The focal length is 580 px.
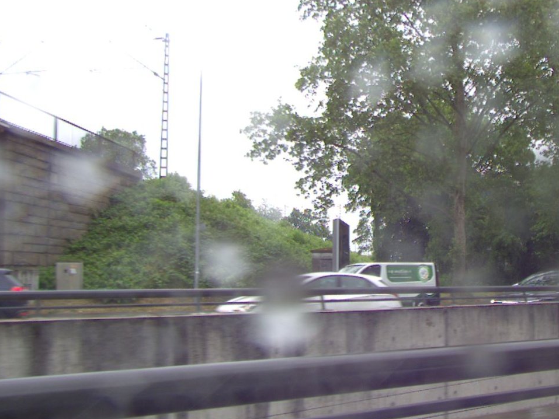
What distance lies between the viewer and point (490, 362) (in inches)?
476

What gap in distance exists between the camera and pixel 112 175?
2884cm

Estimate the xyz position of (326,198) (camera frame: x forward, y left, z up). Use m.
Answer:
(28.76, -2.39, 0.54)

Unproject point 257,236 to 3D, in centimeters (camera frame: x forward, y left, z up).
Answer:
(3262, 117, -148)

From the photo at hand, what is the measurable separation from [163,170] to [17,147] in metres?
11.0

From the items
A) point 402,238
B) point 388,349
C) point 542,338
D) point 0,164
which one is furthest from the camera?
point 402,238

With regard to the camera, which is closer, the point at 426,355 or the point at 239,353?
the point at 239,353

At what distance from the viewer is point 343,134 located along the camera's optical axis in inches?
1162

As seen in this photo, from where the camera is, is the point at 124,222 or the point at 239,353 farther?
the point at 124,222

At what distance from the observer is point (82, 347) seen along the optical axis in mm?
9014

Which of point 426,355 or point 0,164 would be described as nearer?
point 426,355

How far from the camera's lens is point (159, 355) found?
942 cm

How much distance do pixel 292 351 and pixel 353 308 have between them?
4.78 feet

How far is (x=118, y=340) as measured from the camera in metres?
9.22

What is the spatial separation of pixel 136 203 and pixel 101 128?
110 feet

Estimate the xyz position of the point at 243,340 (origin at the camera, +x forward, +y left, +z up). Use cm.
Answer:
(998, 60, -218)

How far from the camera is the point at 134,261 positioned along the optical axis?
23879 millimetres

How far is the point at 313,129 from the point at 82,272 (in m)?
10.6

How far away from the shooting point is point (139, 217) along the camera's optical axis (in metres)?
27.0

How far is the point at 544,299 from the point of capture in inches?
505

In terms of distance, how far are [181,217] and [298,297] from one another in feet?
58.2

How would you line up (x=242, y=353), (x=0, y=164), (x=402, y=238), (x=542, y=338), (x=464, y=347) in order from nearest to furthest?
1. (x=242, y=353)
2. (x=464, y=347)
3. (x=542, y=338)
4. (x=0, y=164)
5. (x=402, y=238)

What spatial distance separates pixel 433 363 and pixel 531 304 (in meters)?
3.07
